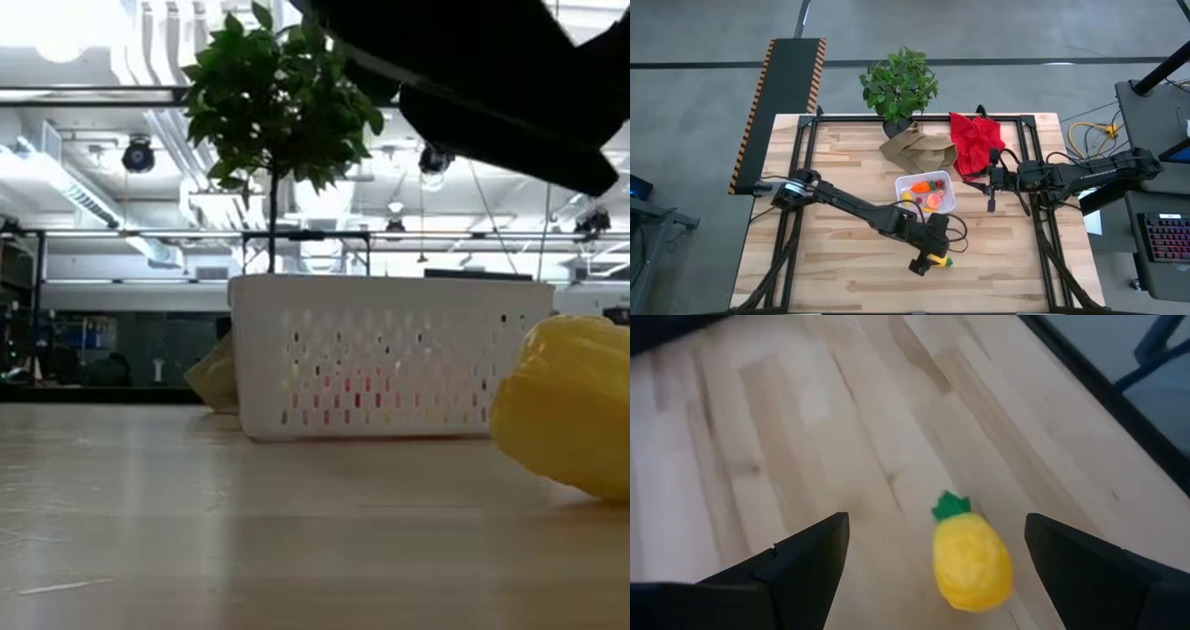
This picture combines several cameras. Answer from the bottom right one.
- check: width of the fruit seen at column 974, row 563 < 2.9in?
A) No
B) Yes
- B
